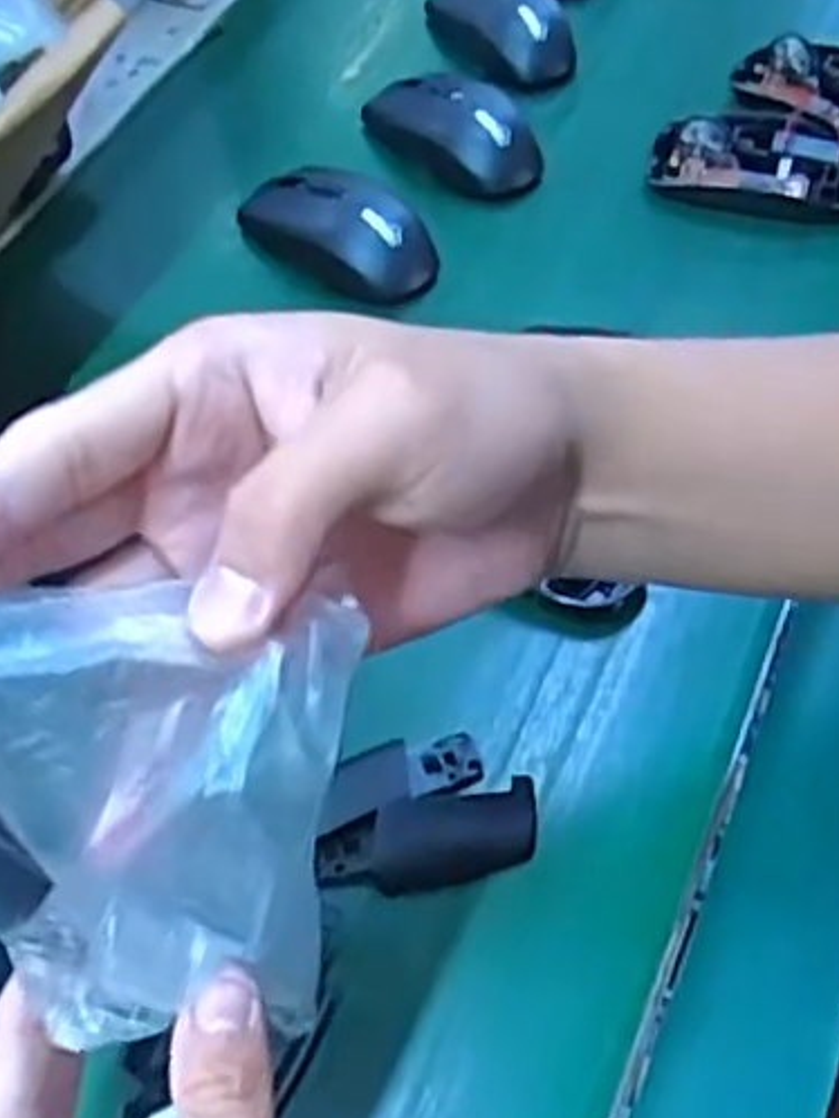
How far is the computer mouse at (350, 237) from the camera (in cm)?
58.2
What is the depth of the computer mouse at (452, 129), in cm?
62.2
